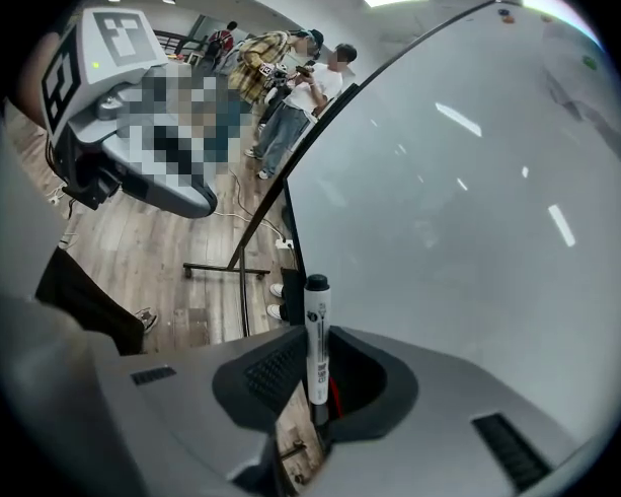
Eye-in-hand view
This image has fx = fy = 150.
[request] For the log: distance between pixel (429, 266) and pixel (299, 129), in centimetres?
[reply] 174.8 centimetres
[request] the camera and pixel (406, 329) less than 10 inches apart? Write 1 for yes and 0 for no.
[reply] 1
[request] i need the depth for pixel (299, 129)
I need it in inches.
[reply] 52.8 inches
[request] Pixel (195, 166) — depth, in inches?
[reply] 4.2 inches
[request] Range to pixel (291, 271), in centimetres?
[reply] 30.4 centimetres
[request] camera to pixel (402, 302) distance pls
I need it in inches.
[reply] 6.0 inches
